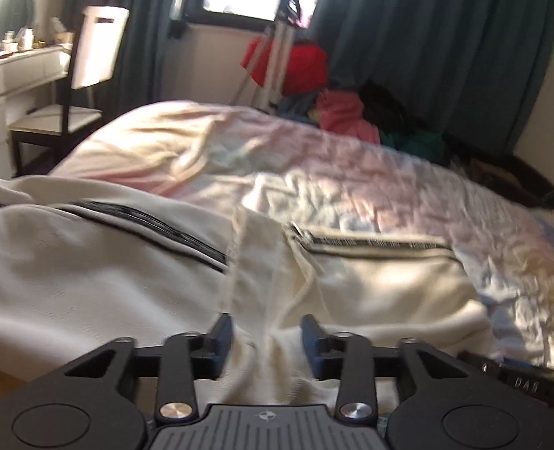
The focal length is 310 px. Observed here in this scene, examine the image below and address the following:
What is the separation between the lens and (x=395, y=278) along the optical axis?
0.320 meters

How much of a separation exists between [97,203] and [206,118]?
0.380m

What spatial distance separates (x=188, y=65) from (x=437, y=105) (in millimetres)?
1522

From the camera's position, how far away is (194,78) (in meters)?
1.646

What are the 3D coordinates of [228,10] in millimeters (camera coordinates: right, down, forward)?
(-273, -1301, 1509)

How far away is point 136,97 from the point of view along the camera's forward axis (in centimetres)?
157.3

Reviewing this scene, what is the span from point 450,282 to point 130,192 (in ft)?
1.236

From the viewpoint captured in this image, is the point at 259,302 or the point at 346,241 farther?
the point at 346,241

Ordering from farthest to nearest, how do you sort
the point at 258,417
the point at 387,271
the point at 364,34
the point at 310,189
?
1. the point at 364,34
2. the point at 310,189
3. the point at 387,271
4. the point at 258,417

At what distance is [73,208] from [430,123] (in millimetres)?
1948

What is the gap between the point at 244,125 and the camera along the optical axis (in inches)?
24.64

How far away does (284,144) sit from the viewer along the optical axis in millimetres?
630

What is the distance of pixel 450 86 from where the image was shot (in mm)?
1543

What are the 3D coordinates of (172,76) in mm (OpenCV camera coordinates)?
(-616, -906, 1629)

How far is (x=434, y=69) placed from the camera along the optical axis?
1.495 metres

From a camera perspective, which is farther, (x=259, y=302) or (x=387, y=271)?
(x=387, y=271)

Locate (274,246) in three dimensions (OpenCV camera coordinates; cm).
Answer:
(-0.3, 2.3, 32.6)

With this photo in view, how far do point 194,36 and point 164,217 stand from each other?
167.2 cm

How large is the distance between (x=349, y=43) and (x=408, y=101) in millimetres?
505

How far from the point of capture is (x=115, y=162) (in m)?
0.419

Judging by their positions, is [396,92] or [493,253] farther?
[396,92]

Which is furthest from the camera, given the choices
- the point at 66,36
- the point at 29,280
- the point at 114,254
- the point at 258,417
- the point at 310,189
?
the point at 66,36

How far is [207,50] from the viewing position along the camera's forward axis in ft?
5.116
